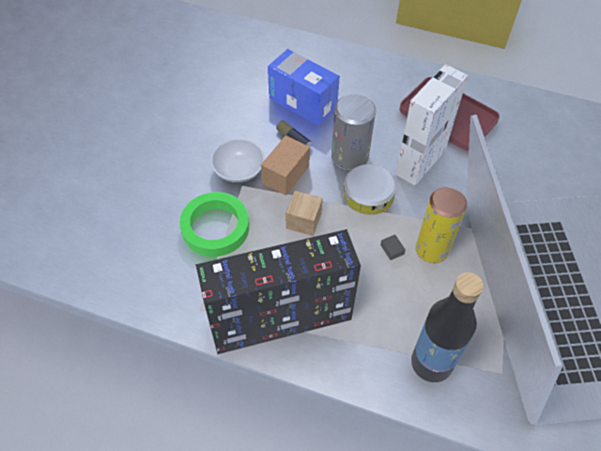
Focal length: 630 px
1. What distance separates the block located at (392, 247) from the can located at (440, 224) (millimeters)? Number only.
111
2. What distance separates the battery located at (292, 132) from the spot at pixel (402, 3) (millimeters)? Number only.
1697
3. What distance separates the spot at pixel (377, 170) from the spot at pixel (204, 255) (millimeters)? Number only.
314
